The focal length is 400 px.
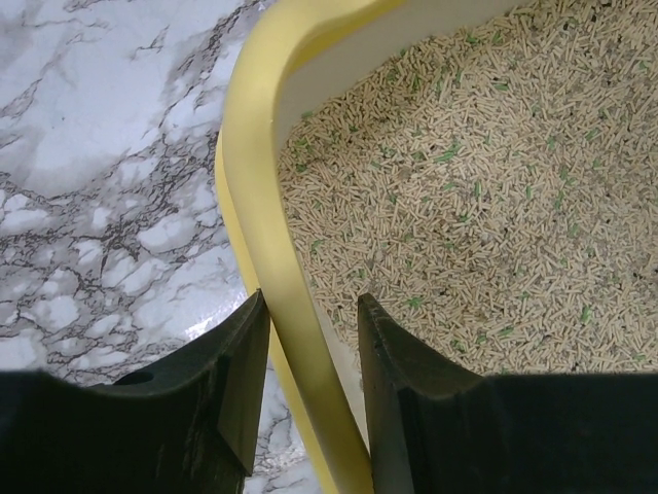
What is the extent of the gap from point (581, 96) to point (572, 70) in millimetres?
16

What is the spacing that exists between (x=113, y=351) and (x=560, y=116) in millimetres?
322

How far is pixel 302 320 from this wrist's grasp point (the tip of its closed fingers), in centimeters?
2.7

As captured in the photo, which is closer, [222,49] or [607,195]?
[607,195]

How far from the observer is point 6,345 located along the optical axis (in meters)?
0.272

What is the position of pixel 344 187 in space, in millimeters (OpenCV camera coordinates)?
(8, -37, 231)

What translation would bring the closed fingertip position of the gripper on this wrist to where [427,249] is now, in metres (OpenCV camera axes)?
(0.063, -0.020, 0.088)

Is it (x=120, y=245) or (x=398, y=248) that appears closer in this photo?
(x=398, y=248)

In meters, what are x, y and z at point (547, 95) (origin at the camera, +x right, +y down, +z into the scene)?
(0.129, -0.093, 0.238)

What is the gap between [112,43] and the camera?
273 millimetres

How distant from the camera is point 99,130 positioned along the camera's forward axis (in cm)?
27.2

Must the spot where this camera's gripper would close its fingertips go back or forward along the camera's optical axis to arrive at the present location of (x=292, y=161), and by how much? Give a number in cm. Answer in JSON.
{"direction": "forward", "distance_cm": 7.8}

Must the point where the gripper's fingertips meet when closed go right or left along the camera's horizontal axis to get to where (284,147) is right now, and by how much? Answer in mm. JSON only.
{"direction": "left", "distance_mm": 20}

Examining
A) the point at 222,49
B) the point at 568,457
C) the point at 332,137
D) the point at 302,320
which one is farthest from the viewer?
the point at 222,49

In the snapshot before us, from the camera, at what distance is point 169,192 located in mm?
268

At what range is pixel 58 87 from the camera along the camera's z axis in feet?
0.899

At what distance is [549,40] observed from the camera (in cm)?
23.2

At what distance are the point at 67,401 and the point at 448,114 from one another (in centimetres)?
23.5

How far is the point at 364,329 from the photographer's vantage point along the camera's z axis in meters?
0.119

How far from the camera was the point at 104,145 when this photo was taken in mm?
271

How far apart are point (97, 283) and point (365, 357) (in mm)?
229

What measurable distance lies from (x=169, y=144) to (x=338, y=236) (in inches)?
5.26

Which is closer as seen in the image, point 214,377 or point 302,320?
point 214,377

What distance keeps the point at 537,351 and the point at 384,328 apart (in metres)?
0.180

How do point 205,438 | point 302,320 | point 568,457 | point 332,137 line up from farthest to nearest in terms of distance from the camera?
point 332,137 → point 302,320 → point 205,438 → point 568,457

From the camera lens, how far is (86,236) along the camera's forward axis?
271 millimetres

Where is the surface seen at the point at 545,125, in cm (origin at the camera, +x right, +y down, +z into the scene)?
(12.8, -7.6, 23.9)
